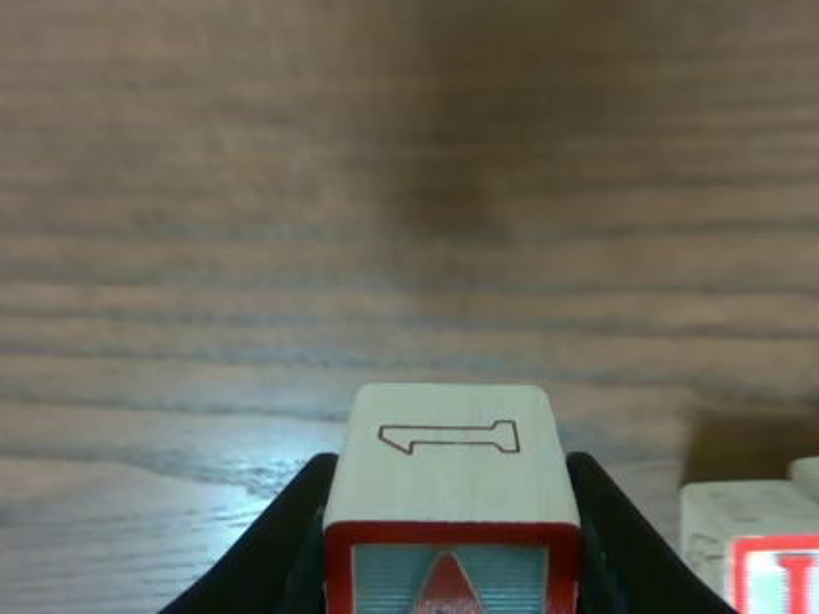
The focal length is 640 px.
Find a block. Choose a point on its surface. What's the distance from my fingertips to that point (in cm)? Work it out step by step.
Where the fingertips would meet: pixel (440, 488), depth ≈ 9.5 cm
Block: pixel (452, 523), depth ≈ 7.2 cm
Ahead = object depth - fingertip depth = 7.2 - 9.5 = -2.3 cm
Right of the fingertips ≈ 0.2 cm
Down from the fingertips ≈ -0.4 cm
Total distance = √(ahead² + right² + down²) = √((-2.3)² + 0.2² + (-0.4)²) = 2.3 cm
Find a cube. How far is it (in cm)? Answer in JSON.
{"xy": [769, 552], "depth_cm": 14.1}
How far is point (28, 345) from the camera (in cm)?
16.7
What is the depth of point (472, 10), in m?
0.164
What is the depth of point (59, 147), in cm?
16.5
